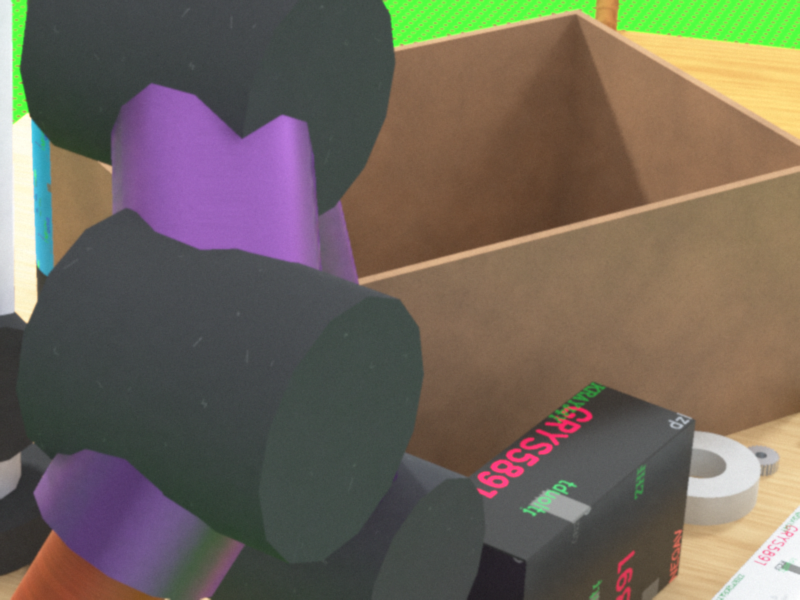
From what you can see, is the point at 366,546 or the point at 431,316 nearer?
the point at 366,546

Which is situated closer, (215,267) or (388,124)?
(215,267)

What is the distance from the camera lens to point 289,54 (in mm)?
900

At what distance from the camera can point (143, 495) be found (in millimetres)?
854

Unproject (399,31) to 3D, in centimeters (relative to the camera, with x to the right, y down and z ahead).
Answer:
(-0.1, -45.7, 419.3)

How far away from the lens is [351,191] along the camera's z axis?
1.578 m

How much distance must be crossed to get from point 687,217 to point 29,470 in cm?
39.3

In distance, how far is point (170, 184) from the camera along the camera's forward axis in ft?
2.897

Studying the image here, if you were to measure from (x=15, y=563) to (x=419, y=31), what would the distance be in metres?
2.943

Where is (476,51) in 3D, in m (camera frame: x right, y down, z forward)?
(0.049, -0.160, 1.583)

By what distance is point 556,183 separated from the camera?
1.671m

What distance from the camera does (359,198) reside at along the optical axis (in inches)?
62.36

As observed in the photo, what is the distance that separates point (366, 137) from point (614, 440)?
36.7 centimetres

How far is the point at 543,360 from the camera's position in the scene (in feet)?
4.501

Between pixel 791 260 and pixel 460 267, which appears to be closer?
pixel 460 267

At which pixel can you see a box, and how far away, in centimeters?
[587,503], 122.8 centimeters

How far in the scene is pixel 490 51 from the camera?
1.589 metres

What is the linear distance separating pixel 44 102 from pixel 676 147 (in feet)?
2.237
